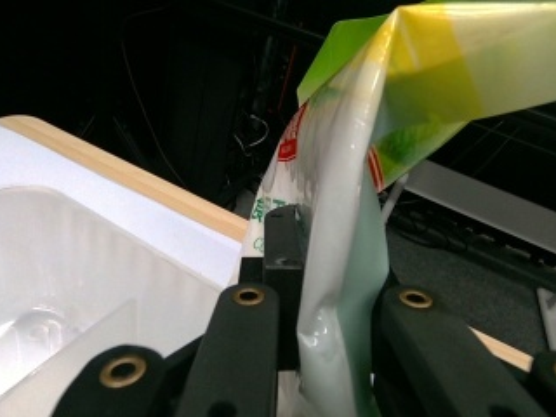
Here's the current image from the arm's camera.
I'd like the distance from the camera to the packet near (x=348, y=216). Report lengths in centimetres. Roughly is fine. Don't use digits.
six centimetres

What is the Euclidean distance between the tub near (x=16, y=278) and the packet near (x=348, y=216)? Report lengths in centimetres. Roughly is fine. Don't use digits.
twenty-three centimetres

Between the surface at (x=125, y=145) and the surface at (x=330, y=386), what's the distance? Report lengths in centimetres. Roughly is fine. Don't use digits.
one hundred thirty-nine centimetres

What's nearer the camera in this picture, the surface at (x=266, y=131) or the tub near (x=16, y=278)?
the tub near (x=16, y=278)

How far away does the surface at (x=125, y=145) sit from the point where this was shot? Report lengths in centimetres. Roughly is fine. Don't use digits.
one hundred thirty-two centimetres

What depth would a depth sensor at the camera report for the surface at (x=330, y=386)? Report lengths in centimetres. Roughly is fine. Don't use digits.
seven centimetres

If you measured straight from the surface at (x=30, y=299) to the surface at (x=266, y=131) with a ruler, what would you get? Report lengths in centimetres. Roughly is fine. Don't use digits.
one hundred forty-seven centimetres

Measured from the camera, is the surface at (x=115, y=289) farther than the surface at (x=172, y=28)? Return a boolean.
false

